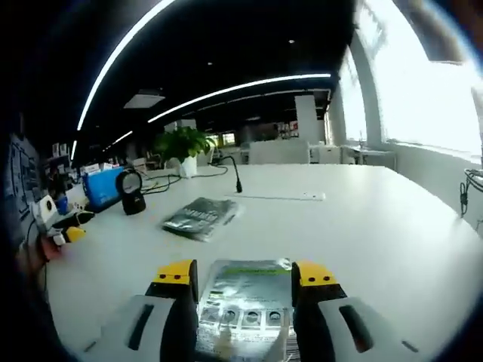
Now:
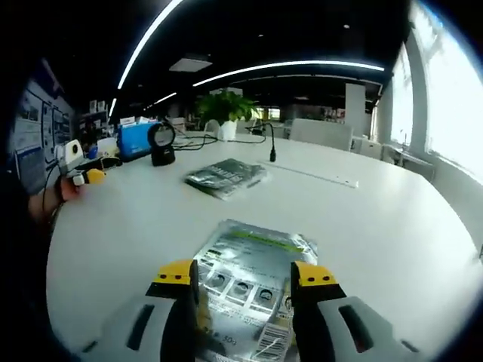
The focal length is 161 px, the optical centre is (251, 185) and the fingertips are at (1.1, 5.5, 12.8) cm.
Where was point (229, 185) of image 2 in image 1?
[207, 226]
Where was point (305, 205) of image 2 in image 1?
[282, 230]
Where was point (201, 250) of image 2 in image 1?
[204, 294]
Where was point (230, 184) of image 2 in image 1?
[207, 224]
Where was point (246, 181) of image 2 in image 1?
[221, 218]
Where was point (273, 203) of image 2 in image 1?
[252, 235]
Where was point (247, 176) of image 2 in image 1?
[220, 213]
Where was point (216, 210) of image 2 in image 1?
[203, 253]
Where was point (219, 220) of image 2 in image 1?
[210, 262]
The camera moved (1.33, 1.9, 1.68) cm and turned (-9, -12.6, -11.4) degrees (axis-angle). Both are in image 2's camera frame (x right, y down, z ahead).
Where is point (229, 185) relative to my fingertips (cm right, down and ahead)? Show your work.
Same point in image 1: (207, 226)
Lens distortion: too large to triangulate
Depth by eye ≈ 29.1 cm
Right of the camera = (x - centre x) · depth / focal length = (229 - 251) · 29.1 / 161 = -4.0 cm
Down from the camera = (y - centre y) · depth / focal length = (185 - 185) · 29.1 / 161 = 0.0 cm
Offset = (right, down, depth) - fingertips = (-4.0, 0.0, 29.1) - (1.1, 5.5, 12.8) = (-5.1, -5.5, 16.3) cm
Is that point where the fingertips would close? no
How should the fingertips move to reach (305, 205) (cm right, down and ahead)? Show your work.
Same point in image 1: (282, 230)
Lens distortion: small
Without the rotation = (282, 230) rotated by (9, 12.6, 11.4) degrees = (311, 215)
Disparity in y = 215 - 205 = 10 px
Pixels from centre = 215 - 185 = 30 px
Depth = (focal length · move down - pixels from centre · move ahead) / disparity = (161 · 1.9 - 30 · 1.68) / 10 = (305.9 - 50.4) / 10 = 255.5 / 10 = 25.6 cm
Right of the camera ≈ 9.0 cm
Down from the camera ≈ 3.3 cm
Offset = (right, down, depth) - fingertips = (9.0, 3.3, 25.6) - (1.1, 5.5, 12.8) = (7.9, -2.2, 12.8) cm
Is that point where the fingertips would close? no
